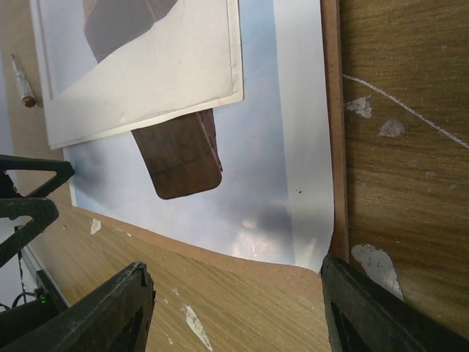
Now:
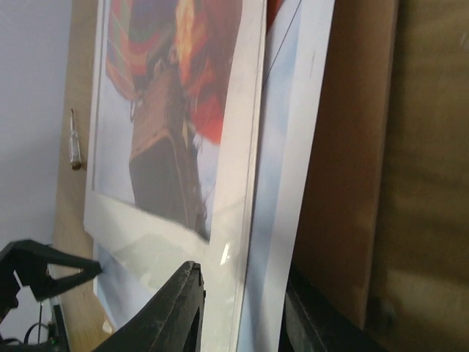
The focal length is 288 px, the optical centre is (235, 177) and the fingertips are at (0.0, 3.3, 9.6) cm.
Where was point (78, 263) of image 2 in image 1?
[46, 166]
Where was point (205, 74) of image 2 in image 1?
out of view
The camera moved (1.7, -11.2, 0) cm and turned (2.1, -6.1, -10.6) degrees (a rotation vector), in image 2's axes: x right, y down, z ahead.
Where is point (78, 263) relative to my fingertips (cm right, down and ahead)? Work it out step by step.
Same point in image 1: (46, 166)
Lens distortion: small
Without the rotation = (46, 166) rotated by (-2.1, 6.1, 10.6) degrees = (91, 147)
Shift in y = 147 − 263 = -116 px
Pixels from centre = 147 − 177 = -30 px
Depth = (focal length × move down − pixels from centre × move ahead) / shift = (288 × (-11.2) − (-30) × 0) / (-116) = (-3225.6 − 0) / (-116) = -3225.6 / (-116) = 27.8 cm
Right of the camera ≈ -15.4 cm
Down from the camera ≈ 8.5 cm
Offset = (right, down, depth) − fingertips = (-15.4, 8.5, 27.8) − (0.0, 3.3, 9.6) = (-15.4, 5.2, 18.2) cm
Between the fingers? no
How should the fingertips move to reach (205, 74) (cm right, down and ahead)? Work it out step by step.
Same point in image 1: out of view, so can't triangulate
Depth ≈ 15.1 cm
Right of the camera = (x − centre x) × depth / focal length = (205 − 235) × 15.1 / 288 = -1.6 cm
Down from the camera = (y − centre y) × depth / focal length = (74 − 177) × 15.1 / 288 = -5.4 cm
Offset = (right, down, depth) − fingertips = (-1.6, -5.4, 15.1) − (0.0, 3.3, 9.6) = (-1.6, -8.7, 5.5) cm
Between the fingers? no
